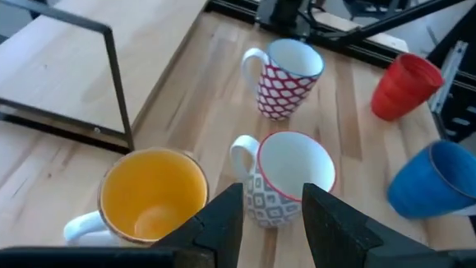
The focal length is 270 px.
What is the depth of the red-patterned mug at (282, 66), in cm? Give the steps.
Physical size ≈ 9.6 cm
Edges: (272, 43), (299, 104)
Size in pixels = √((299 - 272)² + (104 - 43)²) = 67 px
Distance = focal length × physical size / size in pixels = 270 × 9.6 / 67 = 38.7 cm
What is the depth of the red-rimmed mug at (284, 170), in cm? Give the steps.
Physical size ≈ 8.7 cm
Edges: (273, 134), (299, 215)
Size in pixels = √((299 - 273)² + (215 - 134)²) = 85 px
Distance = focal length × physical size / size in pixels = 270 × 8.7 / 85 = 27.6 cm
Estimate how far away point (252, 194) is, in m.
0.284
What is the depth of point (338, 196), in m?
0.387
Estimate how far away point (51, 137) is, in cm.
32.9
